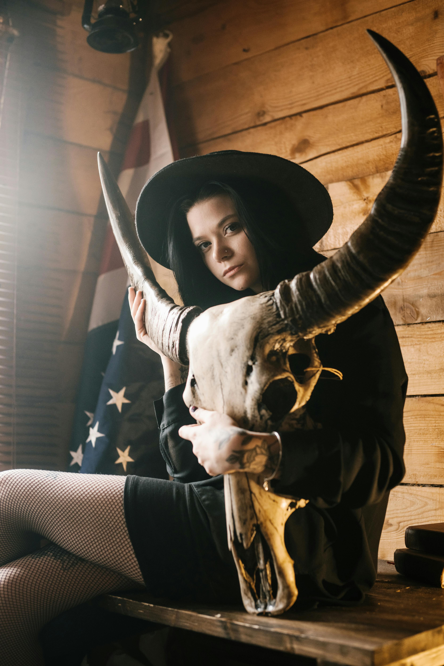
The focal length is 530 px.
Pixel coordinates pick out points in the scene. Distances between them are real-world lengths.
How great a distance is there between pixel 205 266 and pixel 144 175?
3.00ft

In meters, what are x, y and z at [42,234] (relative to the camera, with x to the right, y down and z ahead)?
(-0.66, -0.36, 1.95)

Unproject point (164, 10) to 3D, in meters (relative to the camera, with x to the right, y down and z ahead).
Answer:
(-0.24, -1.34, 2.20)

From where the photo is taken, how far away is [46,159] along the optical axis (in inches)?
77.9

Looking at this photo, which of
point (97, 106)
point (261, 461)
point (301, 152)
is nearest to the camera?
point (261, 461)

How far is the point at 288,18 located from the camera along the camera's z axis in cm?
185

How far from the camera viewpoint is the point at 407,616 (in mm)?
851

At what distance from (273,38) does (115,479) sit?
5.33 feet

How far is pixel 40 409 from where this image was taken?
188 centimetres

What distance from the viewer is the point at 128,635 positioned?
3.60ft

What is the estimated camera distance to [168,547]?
3.23 ft

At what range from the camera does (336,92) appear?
172cm

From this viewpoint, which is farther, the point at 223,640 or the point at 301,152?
the point at 301,152

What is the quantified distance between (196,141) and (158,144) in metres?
0.16

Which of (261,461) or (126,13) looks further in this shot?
(126,13)

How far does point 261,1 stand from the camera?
6.34ft

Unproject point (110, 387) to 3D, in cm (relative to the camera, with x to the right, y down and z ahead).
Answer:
(-38, 19, 181)

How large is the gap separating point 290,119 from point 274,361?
4.22ft

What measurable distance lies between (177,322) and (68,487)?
41 centimetres

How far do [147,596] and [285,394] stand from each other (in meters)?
0.50

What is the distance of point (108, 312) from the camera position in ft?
6.47

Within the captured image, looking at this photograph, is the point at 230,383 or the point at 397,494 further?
the point at 397,494

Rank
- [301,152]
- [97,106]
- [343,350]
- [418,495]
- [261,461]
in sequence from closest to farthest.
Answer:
[261,461] → [343,350] → [418,495] → [301,152] → [97,106]
